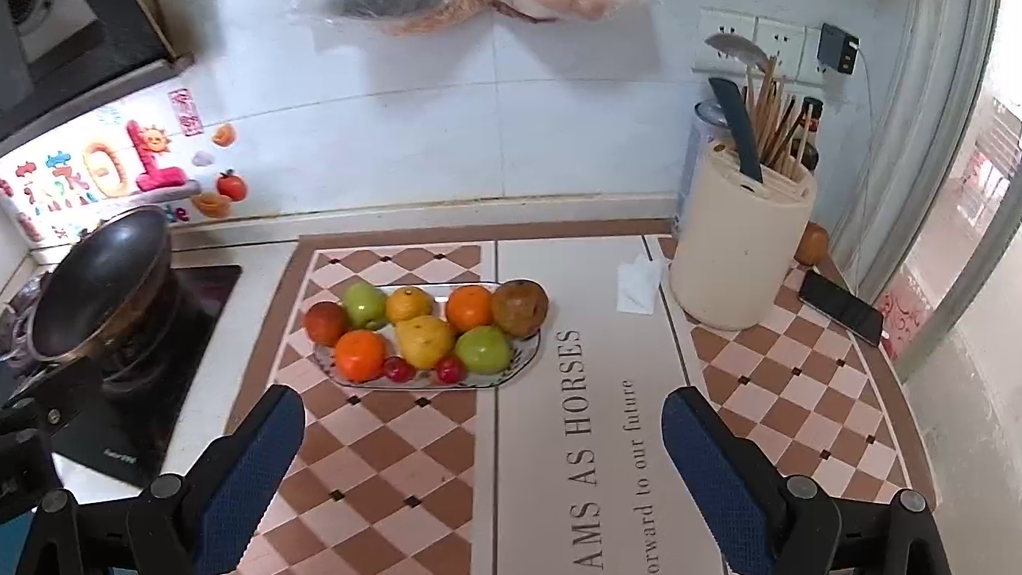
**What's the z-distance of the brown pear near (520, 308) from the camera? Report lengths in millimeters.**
The camera is 489 millimeters from the brown pear near (520, 308).

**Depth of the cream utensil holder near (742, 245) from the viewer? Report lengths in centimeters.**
Looks like 44.5 centimeters.

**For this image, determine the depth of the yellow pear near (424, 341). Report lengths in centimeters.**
The depth is 48.5 centimeters.

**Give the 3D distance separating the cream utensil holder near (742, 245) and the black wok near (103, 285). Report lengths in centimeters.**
Around 94.3 centimeters, point to point.

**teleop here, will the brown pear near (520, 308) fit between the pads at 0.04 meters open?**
no

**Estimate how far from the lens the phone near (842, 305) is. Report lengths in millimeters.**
The phone near (842, 305) sits about 517 millimeters away.

